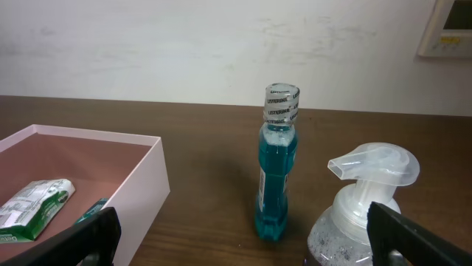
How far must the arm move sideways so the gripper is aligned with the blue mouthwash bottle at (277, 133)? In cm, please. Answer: About 3.9 centimeters right.
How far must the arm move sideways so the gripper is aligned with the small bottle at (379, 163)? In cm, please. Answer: About 8.5 centimeters right.
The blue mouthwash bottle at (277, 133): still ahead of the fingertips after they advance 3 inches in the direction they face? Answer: Yes
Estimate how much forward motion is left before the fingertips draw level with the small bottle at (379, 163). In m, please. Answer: Something like 0.047 meters.
